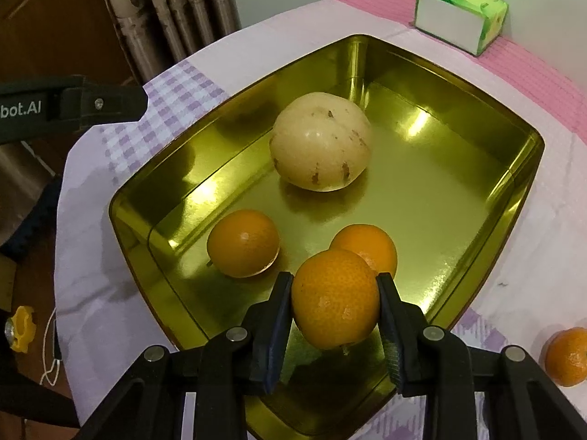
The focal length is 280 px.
Not the pixel distance, the real one: how far is the green-and-white tissue box @ column 463, row 15 from the orange @ column 334, row 285 (cm)? 38.2 cm
Does the orange @ column 334, row 285 have a width larger than 2 cm? Reply YES or NO. YES
From where this photo was taken, how far away is the green-and-white tissue box (cm)? 28.3 cm
